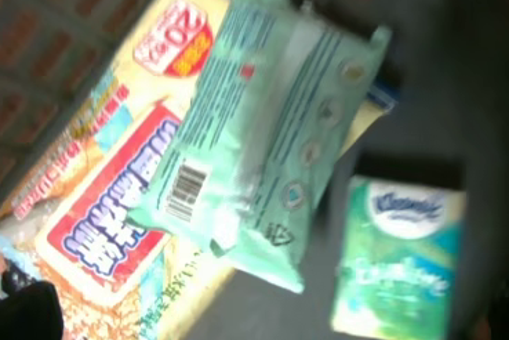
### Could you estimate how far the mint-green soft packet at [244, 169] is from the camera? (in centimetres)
18.7

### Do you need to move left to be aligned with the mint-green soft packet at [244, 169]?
yes

